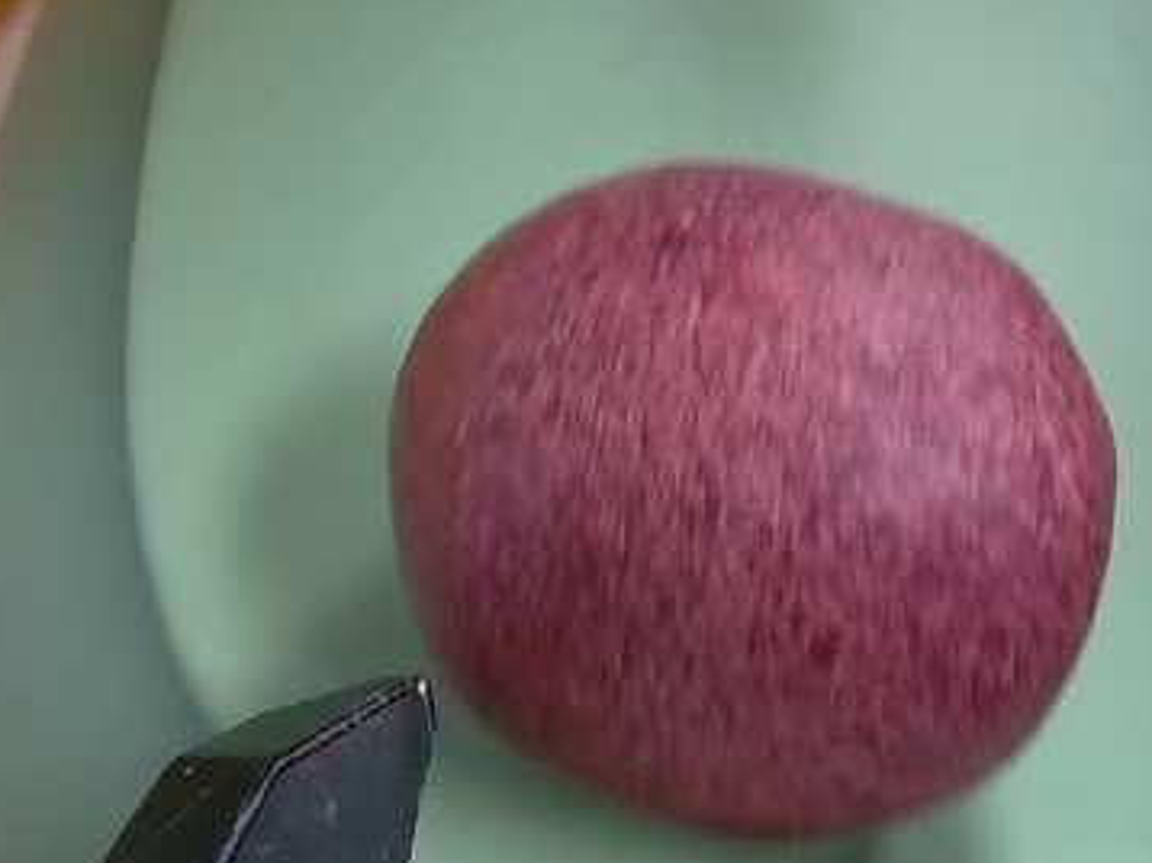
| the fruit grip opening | 5.6 cm |
